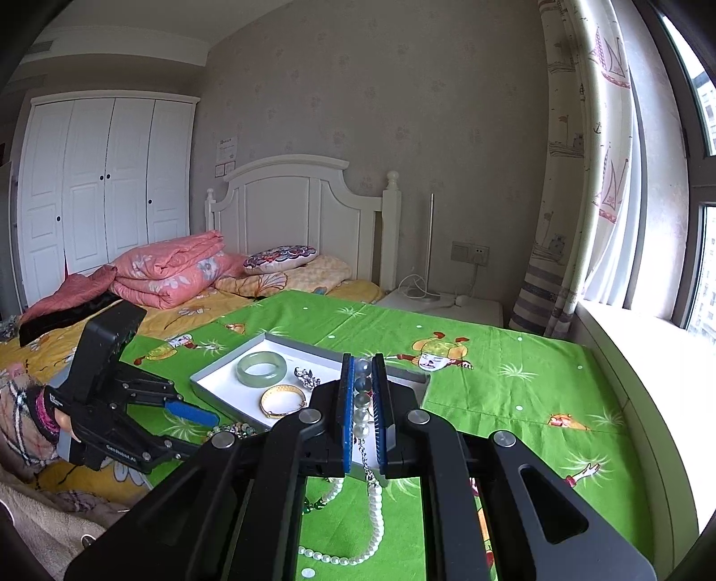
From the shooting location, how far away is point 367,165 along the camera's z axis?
50.68 inches

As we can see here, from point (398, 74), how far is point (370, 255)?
39.39 inches

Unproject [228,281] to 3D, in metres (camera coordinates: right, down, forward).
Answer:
(-0.653, -0.069, 1.259)

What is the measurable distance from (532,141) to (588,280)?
0.774m

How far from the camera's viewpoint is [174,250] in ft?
3.594

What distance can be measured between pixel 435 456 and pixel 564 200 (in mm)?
960

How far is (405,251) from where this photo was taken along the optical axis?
1310mm

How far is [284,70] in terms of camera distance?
1.339 m

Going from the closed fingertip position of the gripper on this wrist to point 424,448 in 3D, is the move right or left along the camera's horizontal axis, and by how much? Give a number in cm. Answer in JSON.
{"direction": "right", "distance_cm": 1.7}

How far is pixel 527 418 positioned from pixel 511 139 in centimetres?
117.7

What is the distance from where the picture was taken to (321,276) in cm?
124.5

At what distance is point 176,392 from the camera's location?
0.235 meters

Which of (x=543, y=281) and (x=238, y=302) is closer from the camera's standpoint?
(x=543, y=281)

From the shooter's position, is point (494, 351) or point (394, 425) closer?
point (394, 425)

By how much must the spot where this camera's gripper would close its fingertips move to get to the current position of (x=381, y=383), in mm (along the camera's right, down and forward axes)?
(7, -5, -34)

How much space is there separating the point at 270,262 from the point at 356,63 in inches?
48.19

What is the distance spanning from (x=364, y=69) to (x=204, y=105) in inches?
63.23

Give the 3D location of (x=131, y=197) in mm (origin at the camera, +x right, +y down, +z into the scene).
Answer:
(-1828, -790, 1539)

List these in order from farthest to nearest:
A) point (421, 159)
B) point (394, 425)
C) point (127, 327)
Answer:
1. point (421, 159)
2. point (127, 327)
3. point (394, 425)

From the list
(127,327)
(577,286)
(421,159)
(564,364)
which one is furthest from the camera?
(421,159)

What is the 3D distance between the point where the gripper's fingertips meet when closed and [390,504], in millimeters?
174

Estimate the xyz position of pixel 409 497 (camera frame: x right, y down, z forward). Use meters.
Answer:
(0.046, 0.191, 0.207)

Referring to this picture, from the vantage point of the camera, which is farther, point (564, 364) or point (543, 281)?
point (543, 281)

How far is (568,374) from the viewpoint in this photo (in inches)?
14.60

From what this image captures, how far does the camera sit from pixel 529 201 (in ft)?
3.266

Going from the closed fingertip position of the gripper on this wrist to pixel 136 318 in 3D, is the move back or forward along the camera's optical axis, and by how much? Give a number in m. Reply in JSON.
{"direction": "forward", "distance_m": 0.055}

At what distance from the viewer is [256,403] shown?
1.071ft
